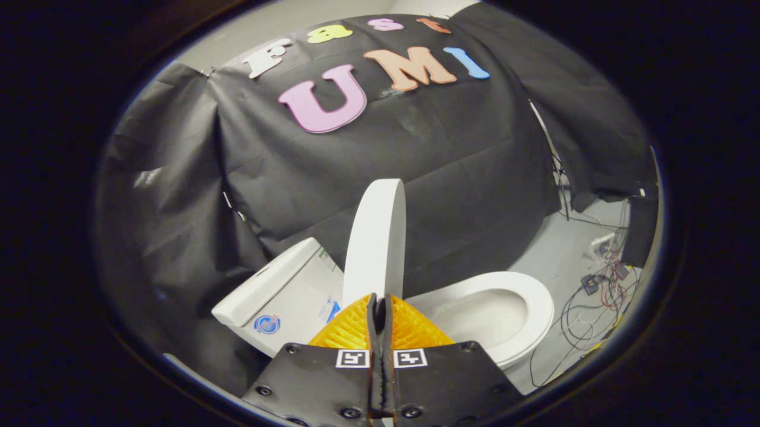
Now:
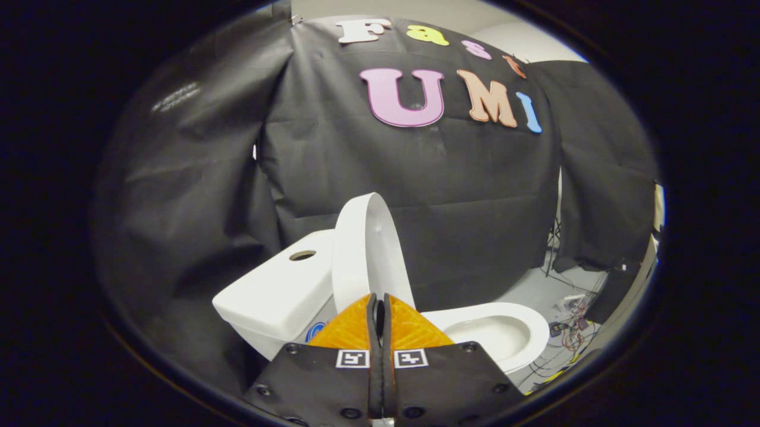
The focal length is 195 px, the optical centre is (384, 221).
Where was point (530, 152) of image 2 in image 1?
[485, 98]
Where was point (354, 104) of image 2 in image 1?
[287, 128]
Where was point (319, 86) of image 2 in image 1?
[253, 124]
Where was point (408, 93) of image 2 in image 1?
[327, 97]
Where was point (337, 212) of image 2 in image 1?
[312, 225]
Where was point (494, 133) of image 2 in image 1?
[433, 95]
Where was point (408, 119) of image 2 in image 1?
[337, 120]
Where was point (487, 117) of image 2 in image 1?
[415, 84]
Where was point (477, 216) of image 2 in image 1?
[450, 184]
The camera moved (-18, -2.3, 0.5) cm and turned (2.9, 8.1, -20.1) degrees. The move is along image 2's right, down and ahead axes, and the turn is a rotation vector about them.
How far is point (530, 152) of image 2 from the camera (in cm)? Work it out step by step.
Same point in image 1: (485, 98)
Lens distortion: too large to triangulate
Estimated depth ≈ 68.0 cm
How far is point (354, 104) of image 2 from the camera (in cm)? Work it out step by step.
Same point in image 1: (287, 128)
Lens distortion: too large to triangulate
Estimated depth ≈ 51.9 cm
